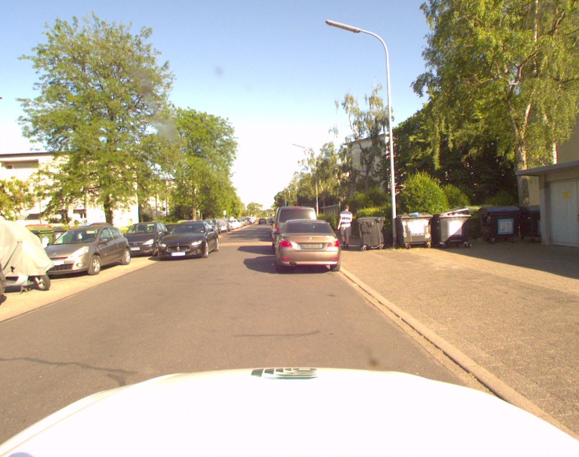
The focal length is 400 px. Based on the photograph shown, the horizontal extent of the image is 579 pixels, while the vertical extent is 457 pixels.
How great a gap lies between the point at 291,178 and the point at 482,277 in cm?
6537

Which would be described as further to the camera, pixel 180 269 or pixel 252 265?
pixel 252 265

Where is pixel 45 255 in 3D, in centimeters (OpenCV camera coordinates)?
(-578, 62, 930)

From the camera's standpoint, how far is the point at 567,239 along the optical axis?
13.9 metres

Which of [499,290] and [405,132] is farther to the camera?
[405,132]

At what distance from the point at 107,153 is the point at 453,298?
27.7m

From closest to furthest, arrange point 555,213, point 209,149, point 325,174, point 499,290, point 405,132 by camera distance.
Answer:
1. point 499,290
2. point 555,213
3. point 325,174
4. point 405,132
5. point 209,149

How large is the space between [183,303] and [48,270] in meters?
4.38

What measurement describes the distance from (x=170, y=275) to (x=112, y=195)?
71.3 feet

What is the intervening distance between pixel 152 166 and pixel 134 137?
510cm

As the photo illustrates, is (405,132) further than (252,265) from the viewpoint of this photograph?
Yes

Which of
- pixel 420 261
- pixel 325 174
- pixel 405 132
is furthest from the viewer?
pixel 405 132

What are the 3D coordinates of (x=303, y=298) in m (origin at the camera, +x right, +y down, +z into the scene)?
(0.25, 1.27, 7.44)

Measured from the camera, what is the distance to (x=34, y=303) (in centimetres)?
785

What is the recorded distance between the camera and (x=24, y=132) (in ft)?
93.9

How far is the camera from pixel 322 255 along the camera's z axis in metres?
10.4

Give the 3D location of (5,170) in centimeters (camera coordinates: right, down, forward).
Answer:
(-4635, -940, 6357)

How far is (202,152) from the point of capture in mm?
71473

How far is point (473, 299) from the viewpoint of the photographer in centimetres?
680

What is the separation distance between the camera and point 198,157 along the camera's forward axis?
229 ft

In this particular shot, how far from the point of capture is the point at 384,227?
55.7ft

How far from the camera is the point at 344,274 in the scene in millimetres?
10554

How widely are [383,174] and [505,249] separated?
5117 cm
